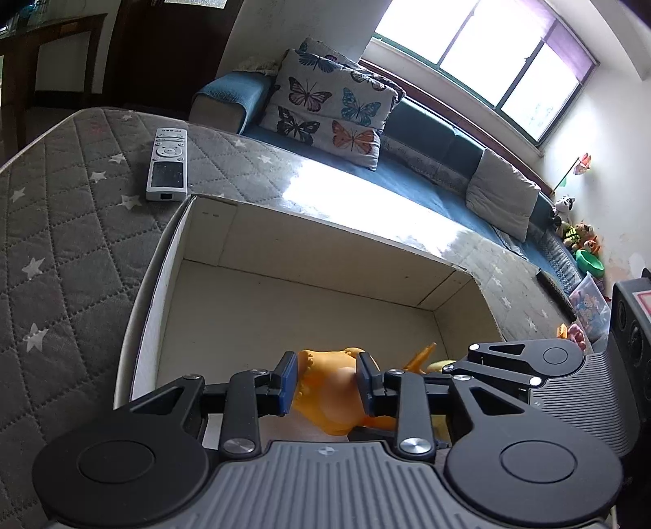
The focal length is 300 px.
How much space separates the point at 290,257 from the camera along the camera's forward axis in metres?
0.25

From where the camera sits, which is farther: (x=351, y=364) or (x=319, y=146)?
(x=319, y=146)

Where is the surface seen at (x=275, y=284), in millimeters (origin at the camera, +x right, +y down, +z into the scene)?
(-45, -2, 256)

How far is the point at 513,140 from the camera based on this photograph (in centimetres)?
218.1

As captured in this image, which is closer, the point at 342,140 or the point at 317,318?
the point at 317,318

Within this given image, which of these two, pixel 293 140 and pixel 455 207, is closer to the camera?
pixel 293 140

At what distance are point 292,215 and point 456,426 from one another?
0.579ft

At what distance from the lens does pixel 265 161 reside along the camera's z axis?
0.40m

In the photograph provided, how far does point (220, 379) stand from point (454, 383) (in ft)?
0.50

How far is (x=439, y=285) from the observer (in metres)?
0.30

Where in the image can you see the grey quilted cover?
(61, 228)

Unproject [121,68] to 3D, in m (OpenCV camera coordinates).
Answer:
(-1.408, -1.487, 1.278)

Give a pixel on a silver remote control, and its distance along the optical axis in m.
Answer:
(168, 165), 0.288 m

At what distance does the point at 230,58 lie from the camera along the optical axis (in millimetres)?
1343

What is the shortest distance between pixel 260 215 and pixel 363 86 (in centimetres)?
141.7

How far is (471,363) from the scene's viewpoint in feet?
0.60

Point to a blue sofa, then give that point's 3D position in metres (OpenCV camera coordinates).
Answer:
[427,191], at (0.566, -0.537, 1.594)

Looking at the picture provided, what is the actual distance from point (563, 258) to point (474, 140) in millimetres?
1102

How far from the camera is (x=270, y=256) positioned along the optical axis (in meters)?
0.24

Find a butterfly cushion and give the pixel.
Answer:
[330,110]

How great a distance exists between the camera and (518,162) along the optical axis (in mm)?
2046
